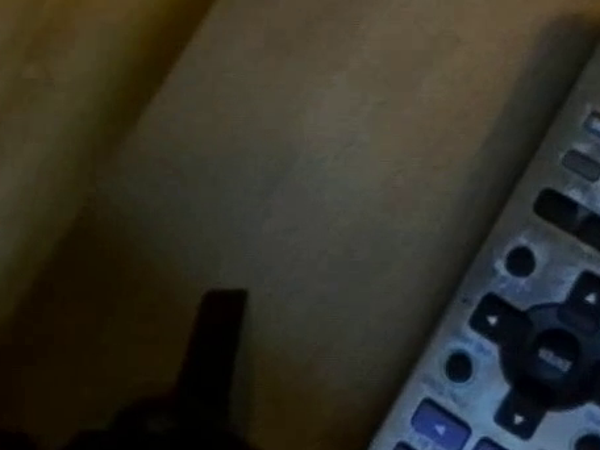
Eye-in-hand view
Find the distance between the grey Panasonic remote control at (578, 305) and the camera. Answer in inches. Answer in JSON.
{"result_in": 8.0}

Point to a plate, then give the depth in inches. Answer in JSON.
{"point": null, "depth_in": null}

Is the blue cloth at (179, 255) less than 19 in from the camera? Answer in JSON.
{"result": null}

